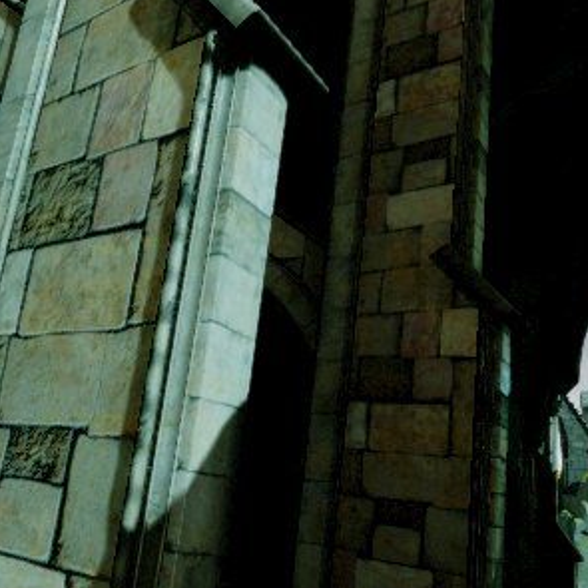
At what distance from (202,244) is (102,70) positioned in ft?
6.52

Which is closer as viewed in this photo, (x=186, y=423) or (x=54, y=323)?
(x=186, y=423)

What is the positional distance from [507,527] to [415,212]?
12.6 m

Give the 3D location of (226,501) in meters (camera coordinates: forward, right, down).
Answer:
(3.58, -0.40, 1.20)

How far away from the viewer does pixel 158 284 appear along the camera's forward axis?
3.74 m

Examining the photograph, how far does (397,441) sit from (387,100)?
5540mm

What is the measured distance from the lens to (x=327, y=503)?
29.3 feet

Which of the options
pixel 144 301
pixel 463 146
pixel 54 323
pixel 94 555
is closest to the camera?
pixel 94 555

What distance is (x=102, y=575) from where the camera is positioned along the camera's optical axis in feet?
10.6

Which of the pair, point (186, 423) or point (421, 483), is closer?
point (186, 423)

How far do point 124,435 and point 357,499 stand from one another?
598cm

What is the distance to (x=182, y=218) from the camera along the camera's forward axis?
373 centimetres

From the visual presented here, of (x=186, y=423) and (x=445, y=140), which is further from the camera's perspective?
(x=445, y=140)

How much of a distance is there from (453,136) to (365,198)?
153 centimetres

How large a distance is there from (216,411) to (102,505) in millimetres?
821

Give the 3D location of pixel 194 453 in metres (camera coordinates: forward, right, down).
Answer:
(3.38, -0.55, 0.87)

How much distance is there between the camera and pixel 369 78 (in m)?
11.1

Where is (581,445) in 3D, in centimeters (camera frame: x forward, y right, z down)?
(4074, 1725, 941)

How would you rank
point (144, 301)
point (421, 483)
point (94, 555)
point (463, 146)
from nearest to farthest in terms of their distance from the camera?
1. point (94, 555)
2. point (144, 301)
3. point (421, 483)
4. point (463, 146)

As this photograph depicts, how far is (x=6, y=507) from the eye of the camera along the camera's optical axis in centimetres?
381

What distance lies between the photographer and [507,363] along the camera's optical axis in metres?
8.85

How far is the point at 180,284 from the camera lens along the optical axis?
3677 mm

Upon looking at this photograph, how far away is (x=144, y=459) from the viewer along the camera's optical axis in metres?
3.29
